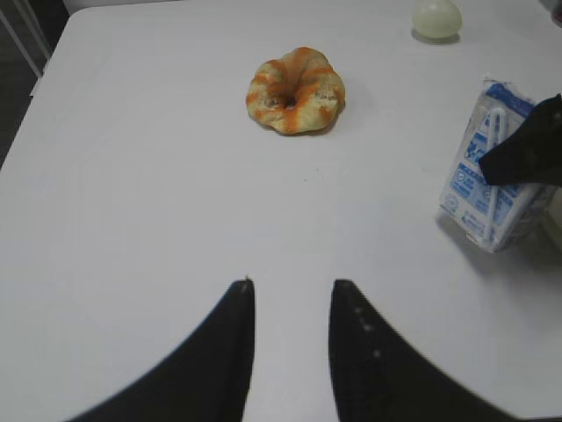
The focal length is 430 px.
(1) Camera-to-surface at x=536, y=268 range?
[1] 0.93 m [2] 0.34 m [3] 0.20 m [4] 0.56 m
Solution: 2
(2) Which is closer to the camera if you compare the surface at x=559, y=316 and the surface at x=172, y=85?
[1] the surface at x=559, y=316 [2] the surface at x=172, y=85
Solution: 1
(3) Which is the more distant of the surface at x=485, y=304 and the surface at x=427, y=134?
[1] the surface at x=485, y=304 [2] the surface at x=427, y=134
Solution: 2
